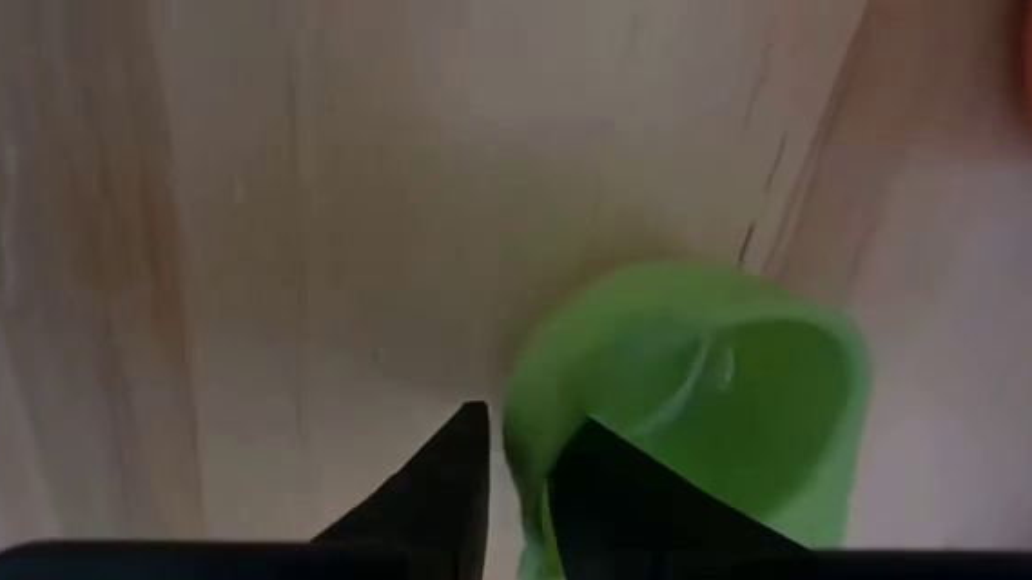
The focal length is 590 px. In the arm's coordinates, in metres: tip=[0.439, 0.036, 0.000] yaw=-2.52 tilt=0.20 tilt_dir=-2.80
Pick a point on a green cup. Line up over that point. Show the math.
Green cup: pixel (710, 365)
Spot straight below the gripper: (527, 434)
Gap right in the image ≈ 0.039 m
Gap up in the image ≈ 0.009 m
Image right, in the arm's axes = (cos(yaw), sin(yaw)) = (cos(-2.52), sin(-2.52)) = (-0.813, -0.582)
Image up, in the arm's axes = (-sin(yaw), cos(yaw)) = (0.582, -0.813)
Move = gap right · image right + gap up · image up = 0.039 · (-0.813, -0.582) + 0.009 · (0.582, -0.813) = (-0.026, -0.030) m
Goal = tip + move = (0.439, 0.036) + (-0.026, -0.030) = (0.413, 0.006) m
Length of the move = √((-0.026)² + (-0.030)²) = 0.040 m
Lined up to begin with (within 0.02 m)? 0.040 ≥ 0.02, so no
